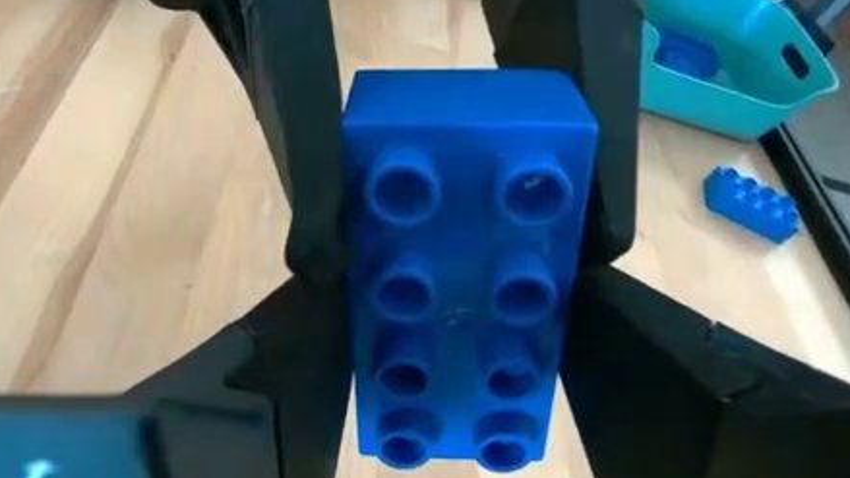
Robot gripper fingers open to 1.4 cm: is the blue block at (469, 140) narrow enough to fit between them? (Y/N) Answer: N.
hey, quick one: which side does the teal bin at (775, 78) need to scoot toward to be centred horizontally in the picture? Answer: Left.
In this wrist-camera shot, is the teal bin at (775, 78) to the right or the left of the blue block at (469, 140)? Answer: Right.
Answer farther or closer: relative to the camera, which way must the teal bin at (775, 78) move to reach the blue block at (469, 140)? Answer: Closer.
